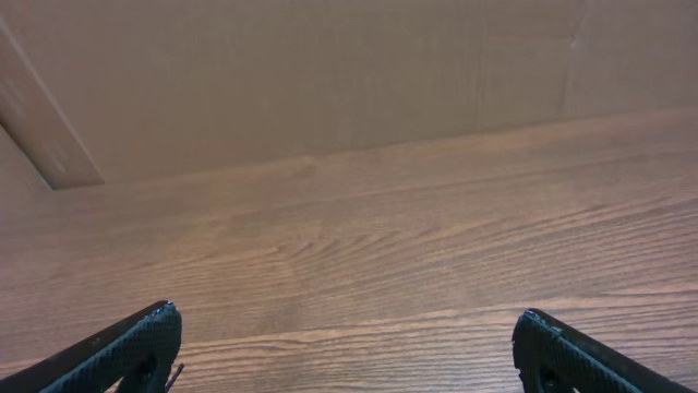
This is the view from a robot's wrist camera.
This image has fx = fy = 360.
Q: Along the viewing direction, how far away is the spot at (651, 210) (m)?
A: Looks like 0.374 metres.
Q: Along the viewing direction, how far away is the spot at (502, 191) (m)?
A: Looks like 0.442 metres.
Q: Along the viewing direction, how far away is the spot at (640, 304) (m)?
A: Looks like 0.278 metres.
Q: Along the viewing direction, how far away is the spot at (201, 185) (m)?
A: Looks like 0.585 metres.
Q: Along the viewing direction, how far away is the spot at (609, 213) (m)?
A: Looks like 0.378 metres.
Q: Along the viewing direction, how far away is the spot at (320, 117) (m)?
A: Looks like 0.582 metres.
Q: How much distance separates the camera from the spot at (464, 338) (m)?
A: 0.272 metres from the camera.
